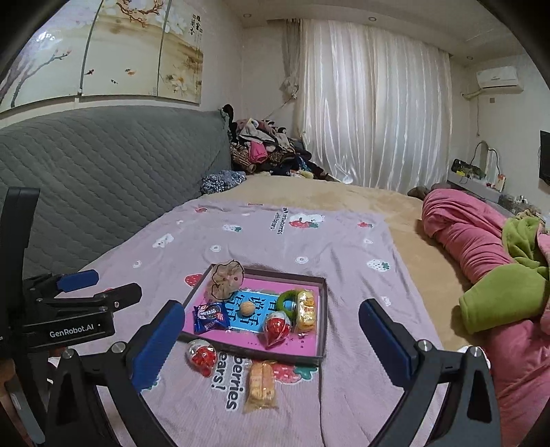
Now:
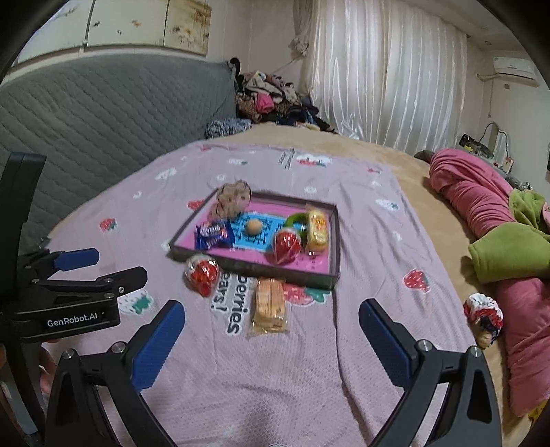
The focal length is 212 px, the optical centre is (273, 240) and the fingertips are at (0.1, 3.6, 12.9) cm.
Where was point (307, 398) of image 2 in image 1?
out of view
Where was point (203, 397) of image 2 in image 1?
out of view
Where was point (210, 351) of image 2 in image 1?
[213, 424]
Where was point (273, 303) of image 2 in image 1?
[263, 386]
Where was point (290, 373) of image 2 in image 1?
[280, 441]
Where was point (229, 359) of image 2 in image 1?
[229, 430]
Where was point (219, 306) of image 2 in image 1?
[218, 385]
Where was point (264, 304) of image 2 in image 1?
[256, 387]
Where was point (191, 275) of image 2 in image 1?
[193, 359]
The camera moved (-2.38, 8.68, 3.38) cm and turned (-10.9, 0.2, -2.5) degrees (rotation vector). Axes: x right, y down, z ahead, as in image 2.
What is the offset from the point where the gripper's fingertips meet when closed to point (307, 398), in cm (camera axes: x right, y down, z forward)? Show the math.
In image 1: out of view, so can't triangulate
Depth by eye ≈ 19.0 cm
Right of the camera ≈ 3.9 cm
Down from the camera ≈ 18.0 cm
Offset = (right, down, depth) − fingertips = (3.9, 18.0, 19.0) − (0.1, 3.6, 12.9) = (3.8, 14.4, 6.1) cm
Between the fingers? no
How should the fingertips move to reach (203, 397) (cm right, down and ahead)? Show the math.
In image 1: out of view, so can't triangulate
Depth by eye ≈ 18.0 cm
Right of the camera ≈ -7.8 cm
Down from the camera ≈ 17.6 cm
Offset = (right, down, depth) − fingertips = (-7.8, 17.6, 18.0) − (0.1, 3.6, 12.9) = (-7.9, 14.0, 5.1) cm
Between the fingers? no
